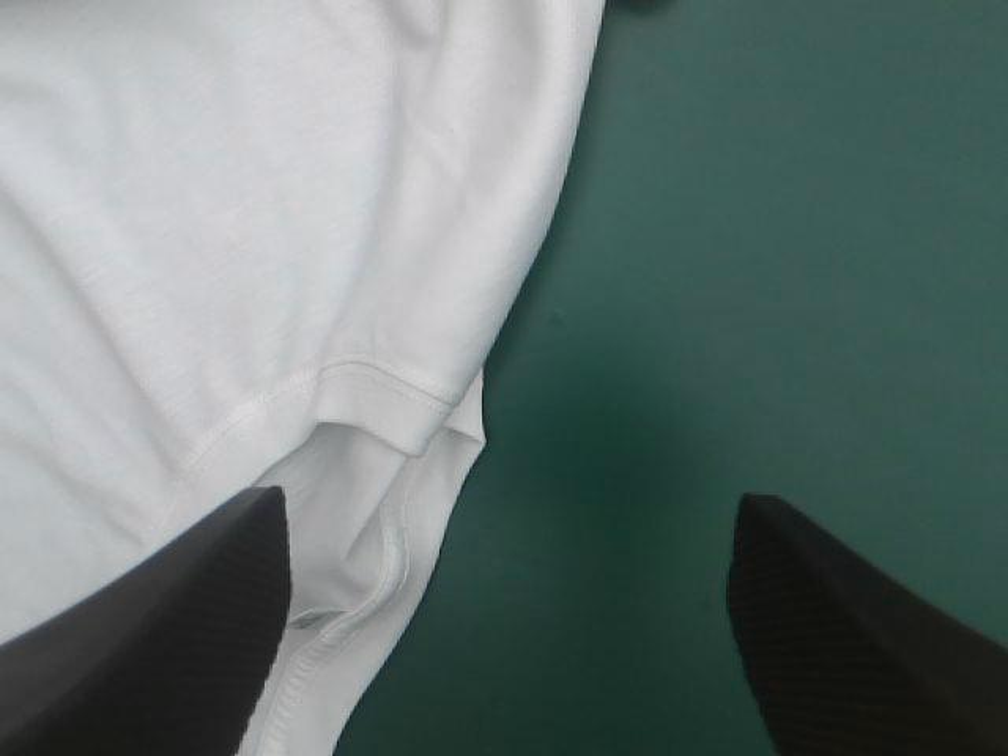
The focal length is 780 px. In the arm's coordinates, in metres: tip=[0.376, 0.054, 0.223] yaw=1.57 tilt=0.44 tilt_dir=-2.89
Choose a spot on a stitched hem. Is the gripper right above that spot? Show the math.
Stitched hem: pixel (378, 386)
Spot straight below the gripper: (553, 462)
Error right in the image ≈ -0.059 m
Error up in the image ≈ 0.025 m
Image right, in the arm's axes = (cos(yaw), sin(yaw)) = (cos(1.57), sin(1.57)) = (0.001, 1.000)
Image up, in the arm's axes = (-sin(yaw), cos(yaw)) = (-1.000, 0.001)
Move = error right × image right + error up × image up = -0.059 × (0.001, 1.000) + 0.025 × (-1.000, 0.001) = (-0.025, -0.059) m
New position = tip + move = (0.376, 0.054) + (-0.025, -0.059) = (0.351, -0.005) m
Length of the move = √((-0.025)² + (-0.059)²) = 0.064 m
Lined up (within 0.02 m)? 0.064 ≥ 0.02, so no
